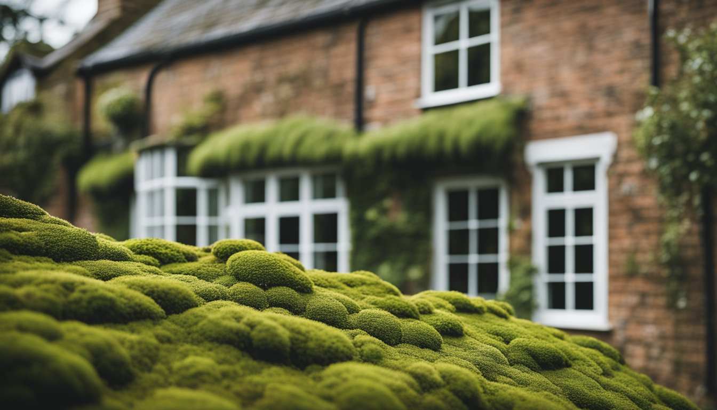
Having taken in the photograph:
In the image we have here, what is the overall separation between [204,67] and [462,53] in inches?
230

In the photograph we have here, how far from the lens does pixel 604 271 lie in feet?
30.3

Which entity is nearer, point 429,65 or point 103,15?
point 429,65

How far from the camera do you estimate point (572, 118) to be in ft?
31.6

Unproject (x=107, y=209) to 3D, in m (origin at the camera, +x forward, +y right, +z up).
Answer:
(15.77, -5.60, -0.09)

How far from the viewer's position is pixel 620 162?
9.15 m

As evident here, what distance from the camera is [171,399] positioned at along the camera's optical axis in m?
2.59

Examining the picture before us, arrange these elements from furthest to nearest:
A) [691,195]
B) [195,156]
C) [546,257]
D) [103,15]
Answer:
[103,15]
[195,156]
[546,257]
[691,195]

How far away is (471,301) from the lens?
4883 millimetres

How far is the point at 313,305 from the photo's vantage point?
12.2 ft

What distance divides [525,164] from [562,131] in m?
0.68

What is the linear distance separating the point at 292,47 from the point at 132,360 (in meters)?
10.8

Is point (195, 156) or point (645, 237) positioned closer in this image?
point (645, 237)

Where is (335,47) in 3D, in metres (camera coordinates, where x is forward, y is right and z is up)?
(12.37, -0.41, 2.75)

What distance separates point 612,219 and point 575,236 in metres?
0.62

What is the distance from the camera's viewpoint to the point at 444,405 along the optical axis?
314cm

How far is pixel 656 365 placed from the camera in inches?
344

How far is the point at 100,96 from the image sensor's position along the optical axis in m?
16.4

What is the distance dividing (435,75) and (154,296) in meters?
8.57

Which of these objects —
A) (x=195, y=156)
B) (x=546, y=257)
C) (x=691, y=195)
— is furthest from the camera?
(x=195, y=156)

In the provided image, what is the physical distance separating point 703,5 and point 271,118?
24.3 feet

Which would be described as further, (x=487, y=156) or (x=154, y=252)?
(x=487, y=156)

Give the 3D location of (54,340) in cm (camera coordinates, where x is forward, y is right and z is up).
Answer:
(269, -116, -52)
